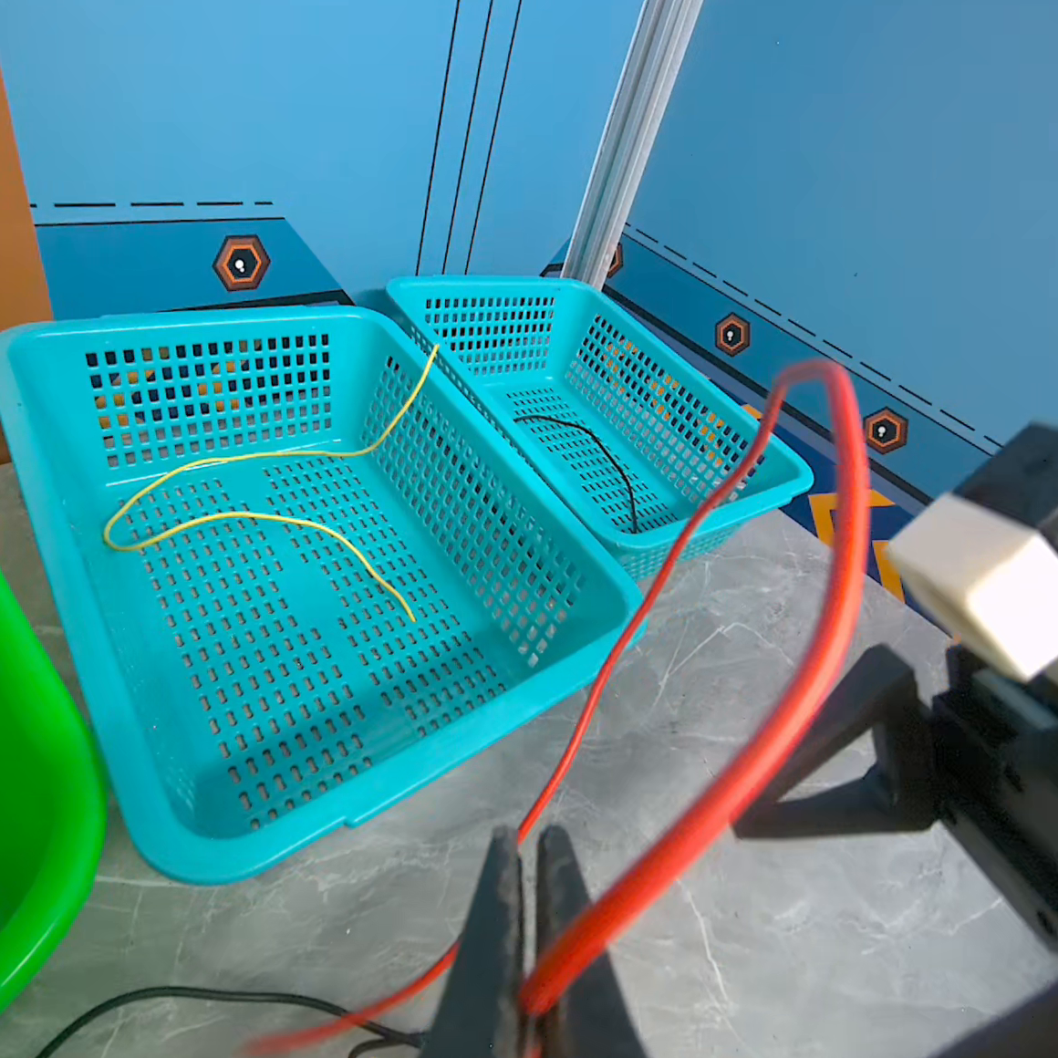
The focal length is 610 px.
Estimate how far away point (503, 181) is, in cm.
65.8
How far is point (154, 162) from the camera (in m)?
0.420
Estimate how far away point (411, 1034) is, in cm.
27.0
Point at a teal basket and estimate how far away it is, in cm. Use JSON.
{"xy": [282, 708], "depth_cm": 35.6}
